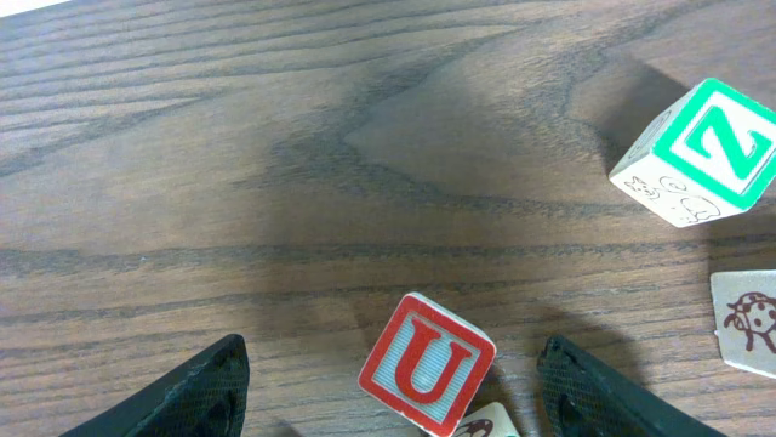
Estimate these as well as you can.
Swiping on a touchscreen showing this image from the block at (x=432, y=356) straight over to the cube at (x=742, y=289), would the swipe go right or left?
Answer:
right
If this image were projected onto a thin screen and watched from behind the screen, would the cube at (x=742, y=289) appear to the right or left of the block at (x=432, y=356)?
Answer:
left
